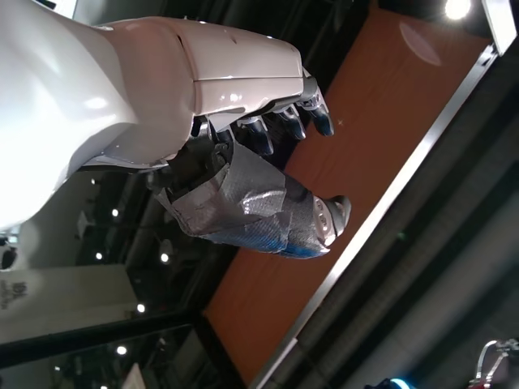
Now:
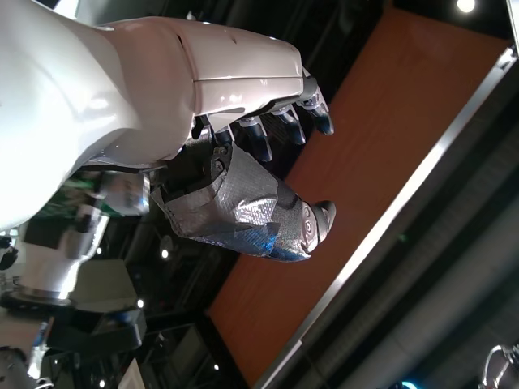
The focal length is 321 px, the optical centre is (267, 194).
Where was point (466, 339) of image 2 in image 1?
[467, 337]
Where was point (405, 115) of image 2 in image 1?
[392, 112]
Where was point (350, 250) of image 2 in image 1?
[342, 246]
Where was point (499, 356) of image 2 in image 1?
[492, 351]
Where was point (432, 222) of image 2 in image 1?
[430, 220]
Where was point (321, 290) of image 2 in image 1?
[314, 288]
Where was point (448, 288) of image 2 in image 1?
[447, 286]
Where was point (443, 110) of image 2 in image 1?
[429, 107]
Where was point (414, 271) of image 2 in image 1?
[413, 270]
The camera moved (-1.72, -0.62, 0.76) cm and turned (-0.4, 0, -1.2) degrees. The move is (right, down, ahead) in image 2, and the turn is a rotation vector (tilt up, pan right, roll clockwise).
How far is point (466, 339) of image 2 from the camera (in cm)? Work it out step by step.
In image 1: (467, 337)
Lens distortion: small
With the camera's turn undone = (467, 337) rotated by (0.4, 0, 1.2) degrees = (463, 338)
Shift in x = 463 - 466 = -3 px, too small to triangulate
Depth ~ 235.7 cm
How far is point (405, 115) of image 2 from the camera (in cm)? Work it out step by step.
In image 1: (392, 112)
Lens distortion: small
With the camera's turn undone = (392, 112) rotated by (0.4, 0, 1.2) degrees = (394, 112)
Shift in x = 394 - 405 = -11 px
Pixels from centre = 394 - 267 = 127 px
Depth = (focal length * move right - pixels from centre * move ahead) / shift = (321 * (-1.72) - 127 * 0.76) / (-11) = (-552.12 - 96.52) / (-11) = -648.64 / (-11) = 59.0 cm
